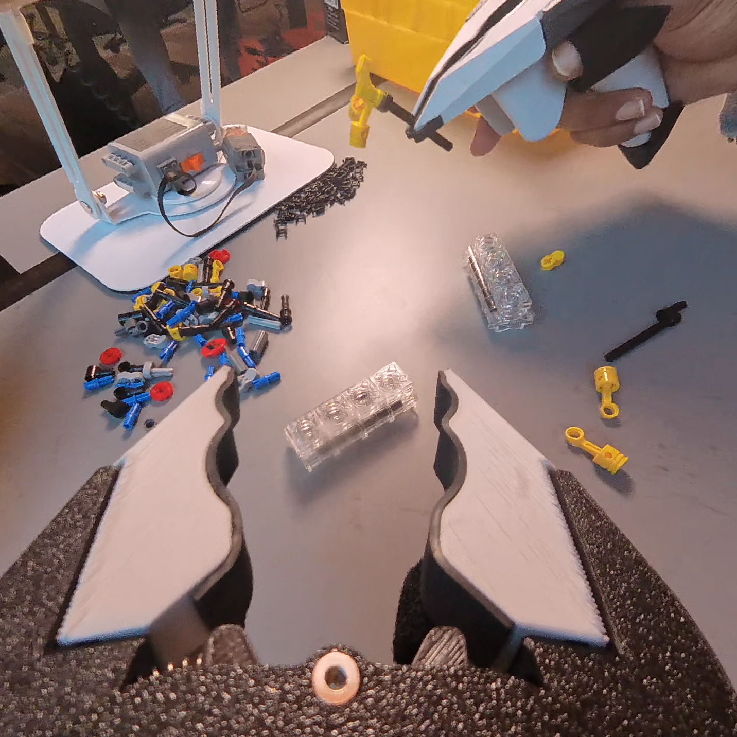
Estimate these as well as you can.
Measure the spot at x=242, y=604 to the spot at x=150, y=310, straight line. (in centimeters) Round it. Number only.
23
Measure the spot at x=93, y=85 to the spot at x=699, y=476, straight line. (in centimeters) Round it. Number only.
188
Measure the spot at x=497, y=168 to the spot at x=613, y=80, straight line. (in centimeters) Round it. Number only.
11
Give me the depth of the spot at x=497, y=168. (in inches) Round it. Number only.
14
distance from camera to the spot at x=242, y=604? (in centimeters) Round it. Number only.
8
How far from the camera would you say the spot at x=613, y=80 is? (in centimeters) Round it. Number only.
26
